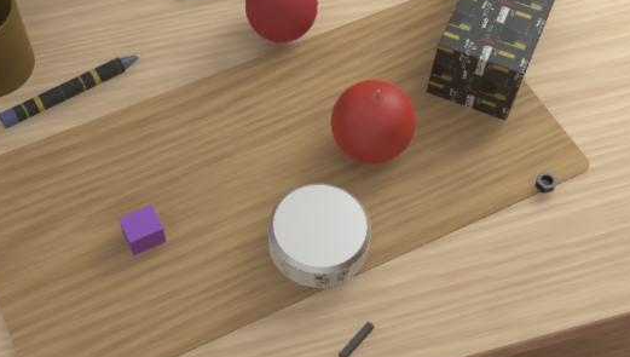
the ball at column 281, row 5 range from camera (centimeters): 82.1
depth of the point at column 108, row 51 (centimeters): 86.5
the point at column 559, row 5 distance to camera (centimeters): 92.0
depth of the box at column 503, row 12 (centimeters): 81.4
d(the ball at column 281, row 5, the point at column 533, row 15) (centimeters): 23.0
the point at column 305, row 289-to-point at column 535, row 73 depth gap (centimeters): 13.4
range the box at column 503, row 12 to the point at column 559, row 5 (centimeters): 13.4
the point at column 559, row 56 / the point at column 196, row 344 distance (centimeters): 45.5
